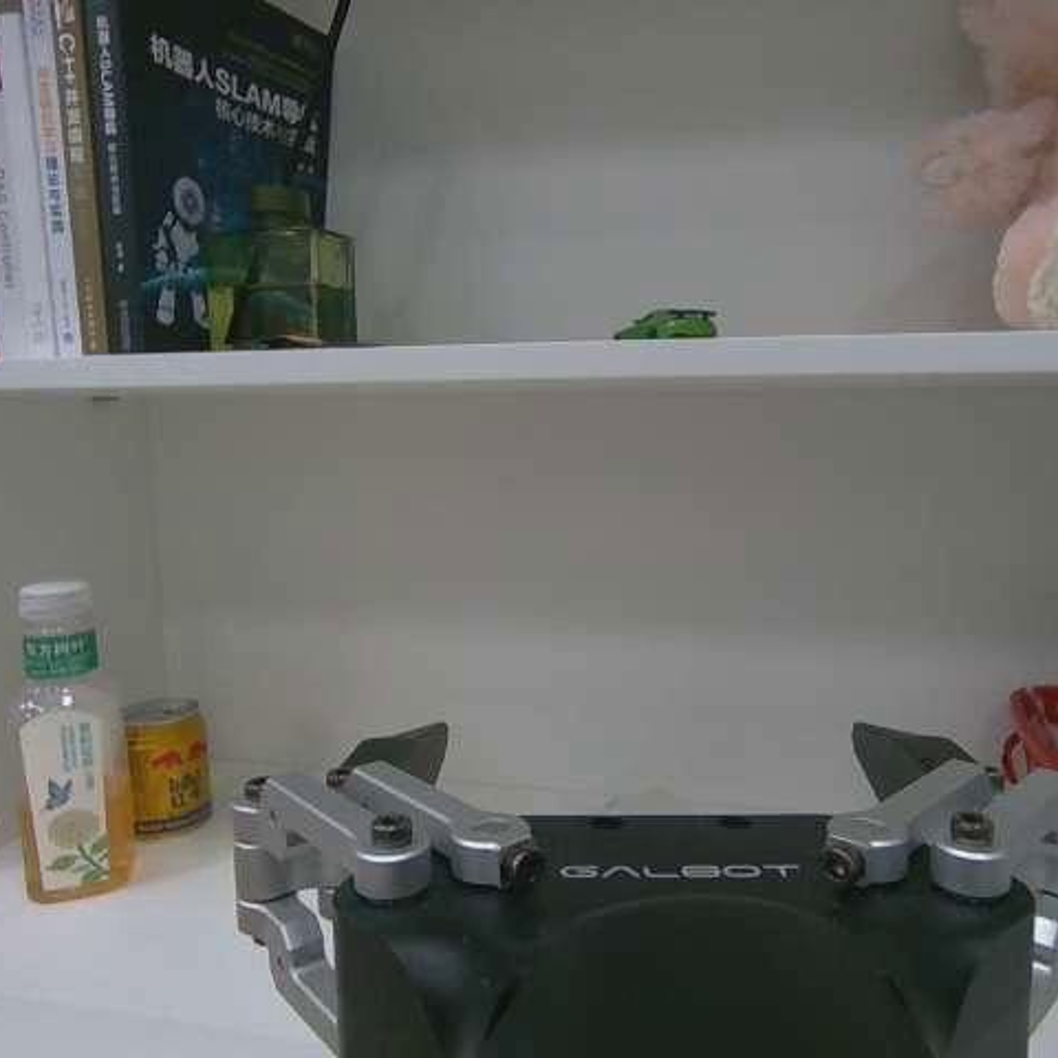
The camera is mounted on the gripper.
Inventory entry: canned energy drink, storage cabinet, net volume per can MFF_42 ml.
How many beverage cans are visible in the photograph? One can
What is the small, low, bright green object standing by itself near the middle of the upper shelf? A toy car
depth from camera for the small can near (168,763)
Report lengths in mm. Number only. 631
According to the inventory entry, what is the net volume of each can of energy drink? MFF_42 ml
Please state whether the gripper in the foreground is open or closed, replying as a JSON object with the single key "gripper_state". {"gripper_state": "open"}
